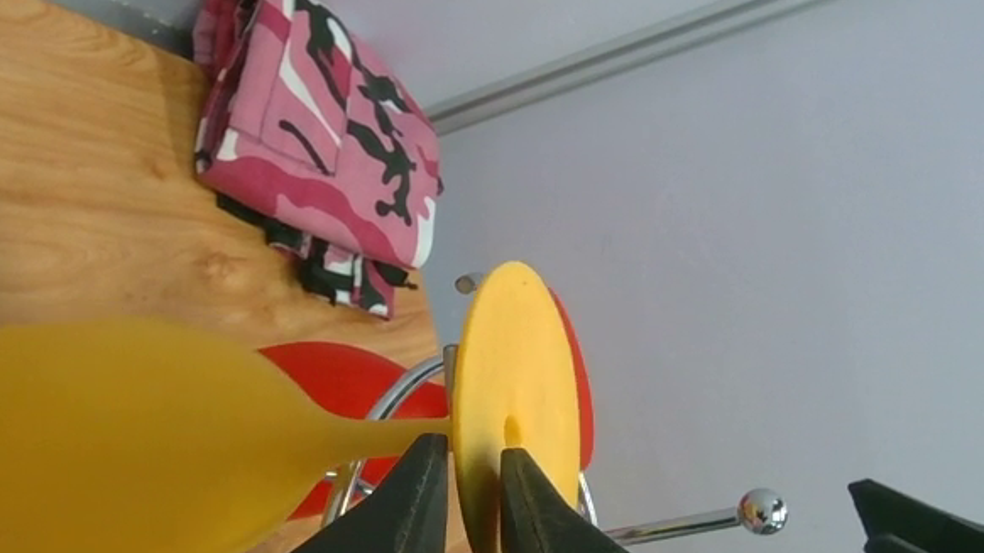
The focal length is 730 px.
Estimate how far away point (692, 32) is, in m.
0.760
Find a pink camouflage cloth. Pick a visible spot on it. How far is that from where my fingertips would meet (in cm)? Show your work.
Where the fingertips would meet: pixel (469, 453), depth ≈ 14.9 cm
Pink camouflage cloth: pixel (318, 144), depth ≈ 53.2 cm
Ahead = object depth - fingertip depth = 53.2 - 14.9 = 38.3 cm
Right of the fingertips ≈ -11.2 cm
Down from the fingertips ≈ -17.8 cm
Distance = sqrt(ahead^2 + right^2 + down^2) = sqrt(38.3^2 + (-11.2)^2 + (-17.8)^2) = 43.7 cm
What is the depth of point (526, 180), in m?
0.847
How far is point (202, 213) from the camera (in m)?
0.486
